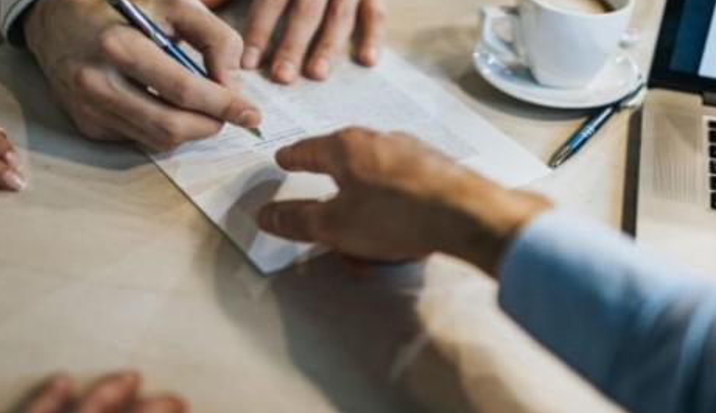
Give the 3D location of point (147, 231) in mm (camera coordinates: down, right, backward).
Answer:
(19, -161, -689)

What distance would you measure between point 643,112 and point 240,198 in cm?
38

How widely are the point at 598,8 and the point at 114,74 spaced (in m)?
0.45

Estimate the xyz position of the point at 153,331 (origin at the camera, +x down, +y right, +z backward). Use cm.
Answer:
(8, -14, -61)

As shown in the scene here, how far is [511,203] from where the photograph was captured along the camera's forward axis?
0.59 m

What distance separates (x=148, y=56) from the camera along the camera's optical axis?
0.73 metres

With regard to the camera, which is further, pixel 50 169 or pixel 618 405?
pixel 50 169

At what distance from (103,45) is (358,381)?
0.36m

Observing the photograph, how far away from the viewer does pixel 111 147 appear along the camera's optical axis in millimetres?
766

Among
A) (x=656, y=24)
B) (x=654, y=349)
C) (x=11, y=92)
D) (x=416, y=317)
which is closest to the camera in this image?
(x=654, y=349)

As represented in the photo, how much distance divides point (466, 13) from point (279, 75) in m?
0.25

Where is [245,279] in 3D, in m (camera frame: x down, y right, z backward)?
(0.05, -0.08, -0.66)

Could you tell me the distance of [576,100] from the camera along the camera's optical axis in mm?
841

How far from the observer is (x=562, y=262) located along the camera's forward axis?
0.55 meters

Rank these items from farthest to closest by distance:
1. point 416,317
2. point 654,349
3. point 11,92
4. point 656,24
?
1. point 656,24
2. point 11,92
3. point 416,317
4. point 654,349

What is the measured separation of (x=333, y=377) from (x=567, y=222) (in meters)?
0.18

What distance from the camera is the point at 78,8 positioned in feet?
2.63

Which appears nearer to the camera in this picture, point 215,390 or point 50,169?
point 215,390

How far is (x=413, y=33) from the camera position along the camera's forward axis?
3.11 ft

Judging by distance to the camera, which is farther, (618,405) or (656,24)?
(656,24)

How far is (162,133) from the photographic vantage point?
0.73 meters

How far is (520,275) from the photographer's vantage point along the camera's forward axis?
562 mm

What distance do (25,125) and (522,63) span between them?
47cm
